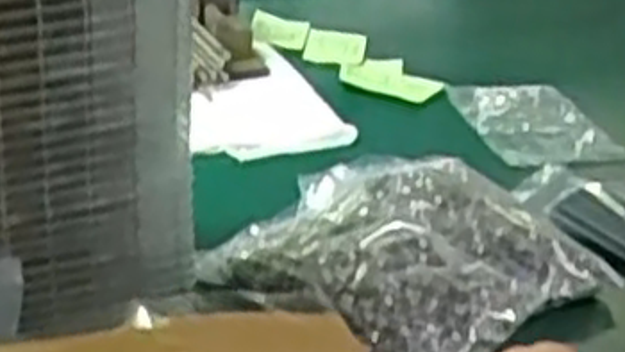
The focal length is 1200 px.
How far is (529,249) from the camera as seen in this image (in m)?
1.04

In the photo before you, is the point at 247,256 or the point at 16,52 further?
the point at 247,256

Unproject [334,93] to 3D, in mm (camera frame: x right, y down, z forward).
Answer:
(29, -107, 1563)

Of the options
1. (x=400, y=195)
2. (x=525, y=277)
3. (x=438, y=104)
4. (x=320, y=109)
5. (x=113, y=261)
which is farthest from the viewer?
(x=438, y=104)

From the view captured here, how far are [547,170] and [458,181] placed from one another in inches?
10.14

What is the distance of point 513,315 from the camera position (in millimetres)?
923

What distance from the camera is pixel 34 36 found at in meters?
0.78

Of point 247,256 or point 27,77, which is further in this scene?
point 247,256

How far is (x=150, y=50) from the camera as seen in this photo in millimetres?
835

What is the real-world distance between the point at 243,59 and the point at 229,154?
0.28 meters

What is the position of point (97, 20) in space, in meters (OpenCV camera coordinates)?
(-0.145, -0.104, 0.802)

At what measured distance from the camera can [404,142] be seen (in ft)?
4.55

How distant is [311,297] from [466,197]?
10.68 inches

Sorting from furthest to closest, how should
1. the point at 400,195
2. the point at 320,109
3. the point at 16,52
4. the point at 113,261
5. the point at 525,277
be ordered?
the point at 320,109 → the point at 400,195 → the point at 525,277 → the point at 113,261 → the point at 16,52

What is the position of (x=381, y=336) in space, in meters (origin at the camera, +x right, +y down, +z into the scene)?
(0.049, 0.114, 0.871)

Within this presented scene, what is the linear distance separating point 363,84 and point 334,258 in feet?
2.69

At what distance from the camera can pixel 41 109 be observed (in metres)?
0.81

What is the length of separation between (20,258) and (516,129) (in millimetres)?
822

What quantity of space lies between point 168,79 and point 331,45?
1136mm

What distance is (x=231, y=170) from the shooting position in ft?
4.43

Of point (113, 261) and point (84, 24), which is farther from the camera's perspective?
point (113, 261)

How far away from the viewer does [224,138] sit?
53.04 inches

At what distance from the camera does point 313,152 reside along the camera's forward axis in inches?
53.27
